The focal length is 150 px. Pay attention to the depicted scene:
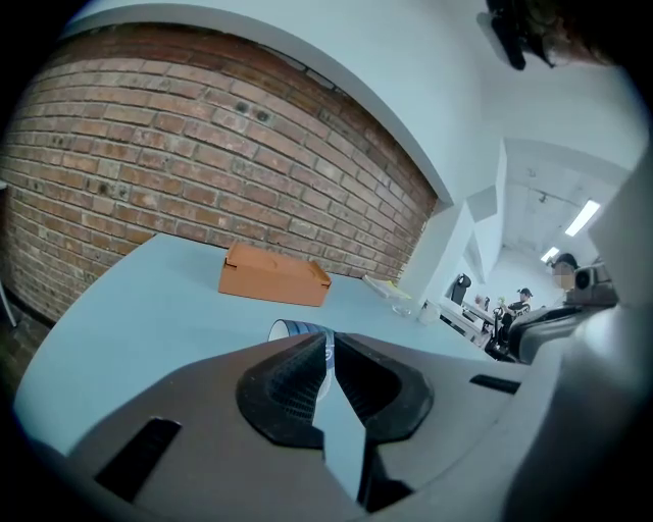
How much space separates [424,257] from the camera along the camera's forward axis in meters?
0.88

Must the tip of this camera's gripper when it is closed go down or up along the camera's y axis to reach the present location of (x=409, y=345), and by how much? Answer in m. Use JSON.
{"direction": "down", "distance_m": 0.184}

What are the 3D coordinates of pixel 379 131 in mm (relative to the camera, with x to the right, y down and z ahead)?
(214, -541, 518)

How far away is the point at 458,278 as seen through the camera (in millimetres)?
1768

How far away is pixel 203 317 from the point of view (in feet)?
0.64

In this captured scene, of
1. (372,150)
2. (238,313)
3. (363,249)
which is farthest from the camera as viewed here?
(363,249)

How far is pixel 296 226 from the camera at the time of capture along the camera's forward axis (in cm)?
53.6

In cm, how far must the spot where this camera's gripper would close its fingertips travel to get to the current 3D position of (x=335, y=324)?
24.8

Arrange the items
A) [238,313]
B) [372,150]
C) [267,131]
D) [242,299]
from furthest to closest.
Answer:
1. [372,150]
2. [267,131]
3. [242,299]
4. [238,313]

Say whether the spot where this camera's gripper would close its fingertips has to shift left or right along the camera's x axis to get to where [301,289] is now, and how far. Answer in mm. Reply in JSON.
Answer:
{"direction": "left", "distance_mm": 67}

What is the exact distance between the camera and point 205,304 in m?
0.22

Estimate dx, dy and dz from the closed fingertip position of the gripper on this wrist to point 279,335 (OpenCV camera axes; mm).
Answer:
(-72, 47, 74)

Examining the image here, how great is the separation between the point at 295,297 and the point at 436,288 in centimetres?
100.3

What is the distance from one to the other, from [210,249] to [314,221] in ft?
1.19

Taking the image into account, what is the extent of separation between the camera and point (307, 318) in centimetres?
31.8

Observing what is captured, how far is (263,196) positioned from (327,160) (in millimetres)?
253

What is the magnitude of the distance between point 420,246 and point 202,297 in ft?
3.59

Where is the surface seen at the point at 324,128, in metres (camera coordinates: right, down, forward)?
(-0.010, -0.450, 0.436)

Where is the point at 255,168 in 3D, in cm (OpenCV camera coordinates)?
(-21.8, -27.5, 40.1)

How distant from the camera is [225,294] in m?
0.27

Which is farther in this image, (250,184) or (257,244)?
(257,244)

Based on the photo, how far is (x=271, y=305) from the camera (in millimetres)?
307

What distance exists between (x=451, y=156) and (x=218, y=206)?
1069mm

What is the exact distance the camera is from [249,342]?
0.20 meters

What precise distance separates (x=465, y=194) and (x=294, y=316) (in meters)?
1.13

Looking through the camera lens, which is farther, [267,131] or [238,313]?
[267,131]

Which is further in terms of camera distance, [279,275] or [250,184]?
[250,184]
